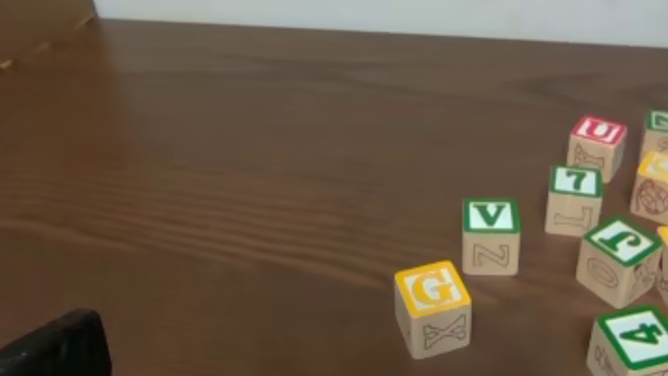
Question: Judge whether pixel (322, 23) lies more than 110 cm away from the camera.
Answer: no

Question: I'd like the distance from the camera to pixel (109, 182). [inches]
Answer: 17.7 in

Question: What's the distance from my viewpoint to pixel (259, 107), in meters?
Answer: 0.521 m

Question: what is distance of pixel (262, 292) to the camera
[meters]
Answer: 0.346 m

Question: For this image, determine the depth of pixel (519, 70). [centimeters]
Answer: 53.2 cm

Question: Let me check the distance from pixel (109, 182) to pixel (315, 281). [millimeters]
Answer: 188 mm

